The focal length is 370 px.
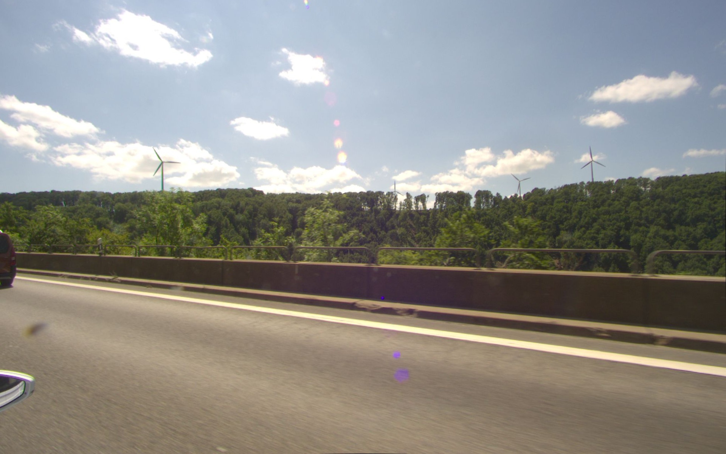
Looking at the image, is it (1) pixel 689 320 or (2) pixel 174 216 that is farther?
(2) pixel 174 216

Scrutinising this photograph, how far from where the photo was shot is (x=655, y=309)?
5.63 metres

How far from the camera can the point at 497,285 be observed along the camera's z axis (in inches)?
270

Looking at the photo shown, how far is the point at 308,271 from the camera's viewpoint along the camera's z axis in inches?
363

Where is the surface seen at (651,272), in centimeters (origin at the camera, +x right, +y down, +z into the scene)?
(446, 57, 575)

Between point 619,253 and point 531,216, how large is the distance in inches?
341

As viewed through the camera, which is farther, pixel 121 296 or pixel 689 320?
pixel 121 296

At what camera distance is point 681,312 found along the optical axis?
5.48 metres

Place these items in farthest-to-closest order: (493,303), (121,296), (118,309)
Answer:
(121,296) → (118,309) → (493,303)

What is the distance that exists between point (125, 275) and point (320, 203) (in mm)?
7575

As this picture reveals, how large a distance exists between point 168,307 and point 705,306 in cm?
962

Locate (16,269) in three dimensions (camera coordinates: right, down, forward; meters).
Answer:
(-11.15, 1.09, 11.90)

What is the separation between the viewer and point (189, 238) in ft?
80.9

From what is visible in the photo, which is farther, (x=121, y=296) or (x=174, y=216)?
(x=174, y=216)

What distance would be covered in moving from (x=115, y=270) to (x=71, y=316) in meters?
7.67

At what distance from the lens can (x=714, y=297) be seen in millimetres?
5288

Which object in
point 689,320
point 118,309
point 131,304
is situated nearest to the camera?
point 689,320

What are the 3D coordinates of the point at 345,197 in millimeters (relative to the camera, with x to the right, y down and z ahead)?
(-737, -1407, 14970)

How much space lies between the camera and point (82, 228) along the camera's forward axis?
35963 mm

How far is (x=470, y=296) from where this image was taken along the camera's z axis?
23.3 ft

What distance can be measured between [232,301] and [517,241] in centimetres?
1033

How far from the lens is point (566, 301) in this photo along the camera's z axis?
6.25m

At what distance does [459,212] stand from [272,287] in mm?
8378
